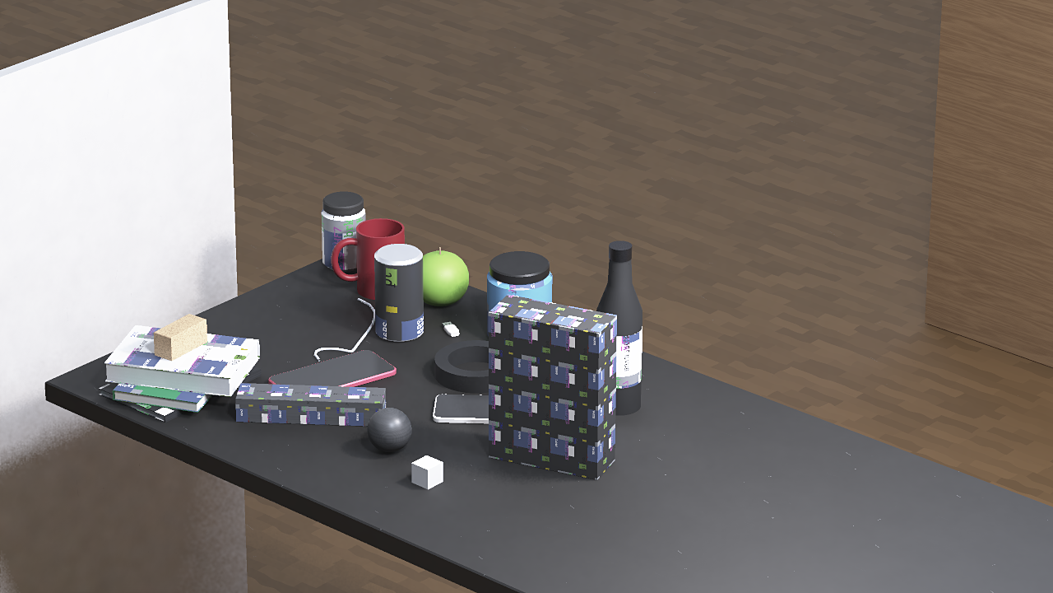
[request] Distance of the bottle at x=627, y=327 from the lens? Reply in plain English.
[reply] 4.74 metres from the camera.
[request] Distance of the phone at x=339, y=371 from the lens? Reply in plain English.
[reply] 4.89 metres from the camera.
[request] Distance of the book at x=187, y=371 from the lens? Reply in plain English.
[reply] 4.79 metres from the camera.
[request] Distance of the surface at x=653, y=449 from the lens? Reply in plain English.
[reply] 4.71 metres from the camera.
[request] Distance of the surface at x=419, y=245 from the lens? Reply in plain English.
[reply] 7.07 metres from the camera.
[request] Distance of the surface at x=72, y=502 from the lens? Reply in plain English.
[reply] 5.38 metres from the camera.
